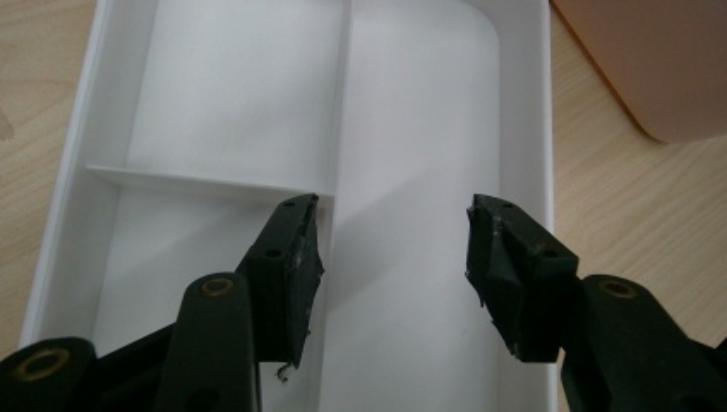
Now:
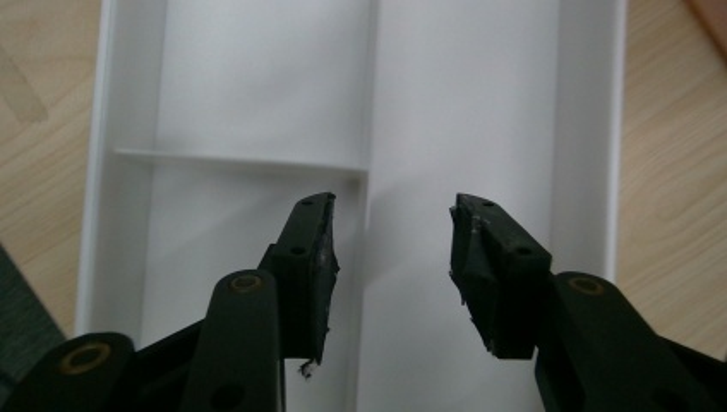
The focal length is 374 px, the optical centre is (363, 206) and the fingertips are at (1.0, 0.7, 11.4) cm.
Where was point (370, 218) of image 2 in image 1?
[335, 241]
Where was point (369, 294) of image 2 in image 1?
[332, 315]
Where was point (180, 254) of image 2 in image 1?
[141, 271]
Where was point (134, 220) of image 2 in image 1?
[96, 238]
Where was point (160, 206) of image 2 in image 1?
[124, 225]
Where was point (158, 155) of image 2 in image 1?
[130, 172]
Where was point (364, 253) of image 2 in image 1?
[329, 274]
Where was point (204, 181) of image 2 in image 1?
[172, 203]
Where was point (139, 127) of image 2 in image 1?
[112, 149]
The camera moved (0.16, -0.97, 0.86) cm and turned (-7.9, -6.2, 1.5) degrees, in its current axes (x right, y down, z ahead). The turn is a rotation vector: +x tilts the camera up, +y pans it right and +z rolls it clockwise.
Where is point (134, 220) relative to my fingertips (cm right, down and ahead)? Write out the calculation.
Match in image 1: (96, 238)
Lens distortion: small
With the camera's turn undone = (96, 238) rotated by (7.9, 6.2, -1.5) degrees = (154, 192)
Shift in y = 192 − 220 = -28 px
Pixels from centre = 192 − 206 = -14 px
Depth = (focal length × move down − pixels from centre × move ahead) / shift = (374 × (-0.97) − (-14) × 0.86) / (-28) = (-362.78 − (-12.04)) / (-28) = -350.74 / (-28) = 12.5 cm
Right of the camera = (x − centre x) × depth / focal length = (134 − 363) × 12.5 / 374 = -7.7 cm
Down from the camera = (y − centre y) × depth / focal length = (220 − 206) × 12.5 / 374 = 0.5 cm
From the fingertips = (right, down, depth) − fingertips = (-7.7, 0.5, 12.5) − (1.0, 0.7, 11.4) = (-8.7, -0.2, 1.1) cm
Is that point where the fingertips would close? no
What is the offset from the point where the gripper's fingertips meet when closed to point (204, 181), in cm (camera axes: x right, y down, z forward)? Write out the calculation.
Match in image 1: (172, 203)
Lens distortion: small
With the camera's turn undone = (172, 203) rotated by (7.9, 6.2, -1.5) degrees = (218, 157)
Shift in y = 157 − 181 = -24 px
Pixels from centre = 157 − 206 = -49 px
Depth = (focal length × move down − pixels from centre × move ahead) / shift = (374 × (-0.97) − (-49) × 0.86) / (-24) = (-362.78 − (-42.14)) / (-24) = -320.64 / (-24) = 13.4 cm
Right of the camera = (x − centre x) × depth / focal length = (204 − 363) × 13.4 / 374 = -5.7 cm
Down from the camera = (y − centre y) × depth / focal length = (181 − 206) × 13.4 / 374 = -0.9 cm
From the fingertips = (right, down, depth) − fingertips = (-5.7, -0.9, 13.4) − (1.0, 0.7, 11.4) = (-6.7, -1.6, 2.0) cm
Is that point where the fingertips would close? no
